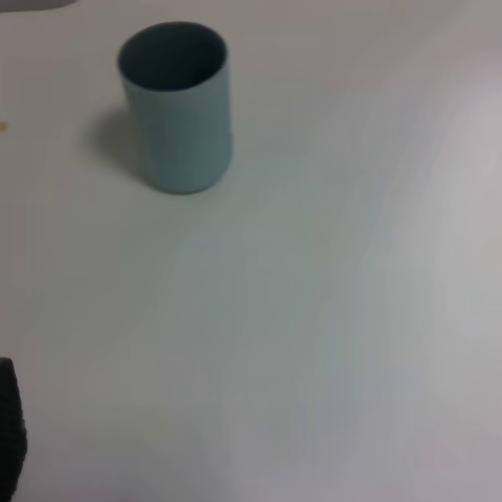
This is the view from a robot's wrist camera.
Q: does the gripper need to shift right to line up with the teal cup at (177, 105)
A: No
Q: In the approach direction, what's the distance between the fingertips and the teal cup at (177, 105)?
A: 28.8 cm
